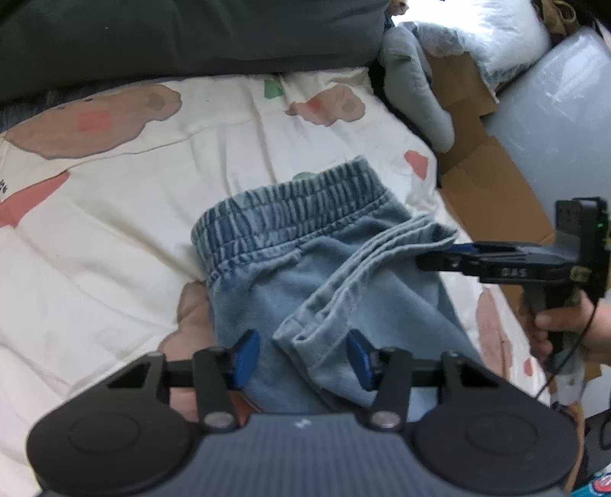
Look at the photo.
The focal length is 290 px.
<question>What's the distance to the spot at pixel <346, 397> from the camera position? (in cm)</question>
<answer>14.1 cm.</answer>
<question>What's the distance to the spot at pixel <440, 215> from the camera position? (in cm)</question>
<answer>43.5 cm.</answer>
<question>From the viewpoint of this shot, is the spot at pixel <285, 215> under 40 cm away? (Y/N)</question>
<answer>Y.</answer>
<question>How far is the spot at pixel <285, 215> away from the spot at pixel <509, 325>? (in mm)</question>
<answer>548 mm.</answer>
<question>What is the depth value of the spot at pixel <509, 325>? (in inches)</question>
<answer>18.1 in.</answer>
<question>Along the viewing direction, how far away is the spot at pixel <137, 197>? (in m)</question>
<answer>0.165 m.</answer>
